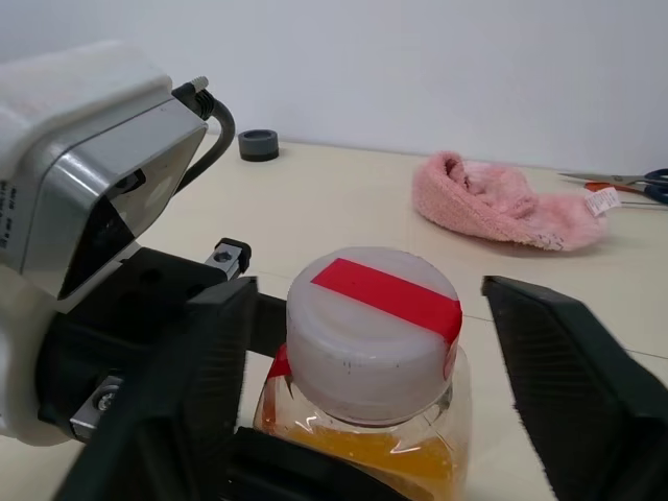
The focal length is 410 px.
- Which is nearer to the camera, would you say: pixel (141, 62) or pixel (497, 205)?
- Pixel (141, 62).
- Please report the distance between the lens and pixel (421, 244). I need it in inches.
- Approximately 16 in.
- What's the z-distance of pixel (647, 56) from the camera? I need it in inches.
- Approximately 19 in.
- How far is pixel (650, 172) from where the picture was taken? I need it in inches.
- Approximately 21 in.
